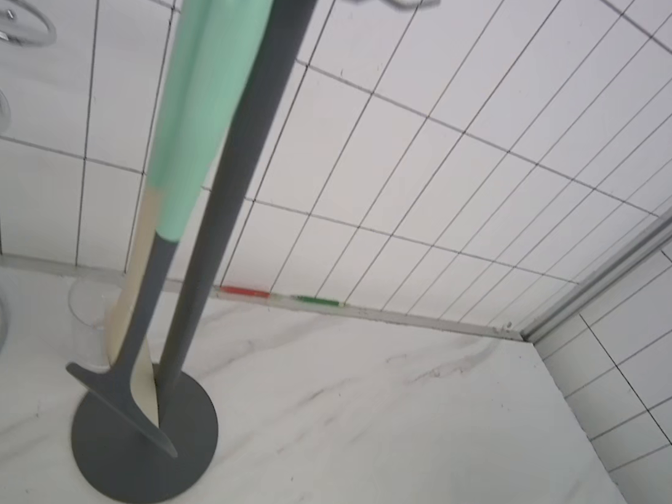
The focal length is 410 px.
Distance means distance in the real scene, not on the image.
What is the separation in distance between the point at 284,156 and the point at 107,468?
353mm

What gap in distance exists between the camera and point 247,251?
1.856 feet

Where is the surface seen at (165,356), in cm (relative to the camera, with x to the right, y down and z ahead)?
(-13.2, 7.6, 30.4)

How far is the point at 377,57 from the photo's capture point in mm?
441

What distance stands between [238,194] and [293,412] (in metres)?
0.321

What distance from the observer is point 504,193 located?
61.3 cm

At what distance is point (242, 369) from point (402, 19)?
1.256 ft

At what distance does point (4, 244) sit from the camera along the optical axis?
17.92 inches

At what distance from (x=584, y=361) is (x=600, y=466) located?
0.175 metres

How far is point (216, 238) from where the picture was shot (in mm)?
248

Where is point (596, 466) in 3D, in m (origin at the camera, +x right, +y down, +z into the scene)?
(0.415, 0.327, 0.689)

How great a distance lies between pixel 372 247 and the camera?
61.8 centimetres

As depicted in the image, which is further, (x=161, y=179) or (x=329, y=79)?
(x=329, y=79)

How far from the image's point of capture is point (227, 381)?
1.501 ft

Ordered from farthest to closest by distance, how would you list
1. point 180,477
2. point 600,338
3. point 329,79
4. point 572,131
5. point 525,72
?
point 600,338
point 572,131
point 525,72
point 329,79
point 180,477

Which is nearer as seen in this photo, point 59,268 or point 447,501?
point 59,268

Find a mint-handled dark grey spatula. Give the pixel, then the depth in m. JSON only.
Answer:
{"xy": [200, 112], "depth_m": 0.159}

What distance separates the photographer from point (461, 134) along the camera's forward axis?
0.528 meters
